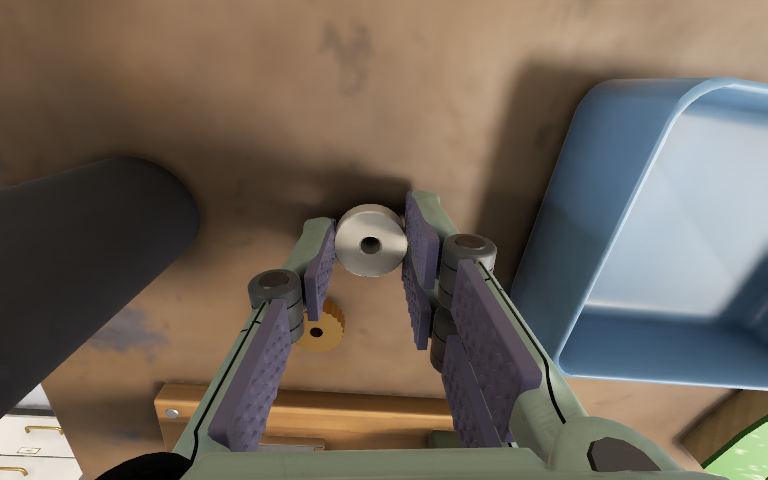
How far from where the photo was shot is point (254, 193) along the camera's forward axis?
0.147m

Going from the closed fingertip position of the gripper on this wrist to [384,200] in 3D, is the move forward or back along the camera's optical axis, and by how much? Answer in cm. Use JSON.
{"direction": "forward", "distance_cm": 2.1}

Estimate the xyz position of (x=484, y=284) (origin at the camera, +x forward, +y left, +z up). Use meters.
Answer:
(0.074, -0.023, -0.010)

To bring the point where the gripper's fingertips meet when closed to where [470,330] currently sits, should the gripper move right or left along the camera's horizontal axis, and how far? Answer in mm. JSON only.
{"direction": "right", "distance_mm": 26}

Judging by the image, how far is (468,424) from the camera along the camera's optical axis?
0.077 meters

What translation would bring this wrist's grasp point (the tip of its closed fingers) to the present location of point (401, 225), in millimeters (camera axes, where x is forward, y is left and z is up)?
(7, -13, 13)

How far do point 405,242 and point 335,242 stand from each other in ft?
0.098

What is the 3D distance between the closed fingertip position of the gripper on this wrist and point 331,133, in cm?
5.5

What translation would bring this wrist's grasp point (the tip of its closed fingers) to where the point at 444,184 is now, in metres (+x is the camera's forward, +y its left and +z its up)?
(0.018, -0.033, 0.032)

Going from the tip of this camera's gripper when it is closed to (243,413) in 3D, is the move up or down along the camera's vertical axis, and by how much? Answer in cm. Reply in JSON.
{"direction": "down", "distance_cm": 2.7}

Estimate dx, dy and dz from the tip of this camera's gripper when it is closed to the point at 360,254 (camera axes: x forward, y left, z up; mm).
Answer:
(10, 5, 0)

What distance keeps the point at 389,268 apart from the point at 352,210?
0.031 metres

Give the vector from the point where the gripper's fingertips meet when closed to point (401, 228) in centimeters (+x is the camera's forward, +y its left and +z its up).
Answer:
(0.5, -1.3, 1.1)

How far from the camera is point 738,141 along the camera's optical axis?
0.462ft

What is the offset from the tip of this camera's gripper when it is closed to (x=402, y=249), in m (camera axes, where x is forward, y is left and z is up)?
(0.009, -0.014, 0.002)

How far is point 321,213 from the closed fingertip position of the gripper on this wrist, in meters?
0.038

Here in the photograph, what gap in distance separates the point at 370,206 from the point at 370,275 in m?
0.031

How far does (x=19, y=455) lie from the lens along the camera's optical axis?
3.816ft

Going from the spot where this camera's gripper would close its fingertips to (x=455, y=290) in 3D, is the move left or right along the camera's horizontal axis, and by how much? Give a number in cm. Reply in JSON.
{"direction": "right", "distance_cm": 2.5}

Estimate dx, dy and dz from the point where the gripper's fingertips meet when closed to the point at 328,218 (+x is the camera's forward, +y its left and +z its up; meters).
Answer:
(0.009, 0.018, 0.016)
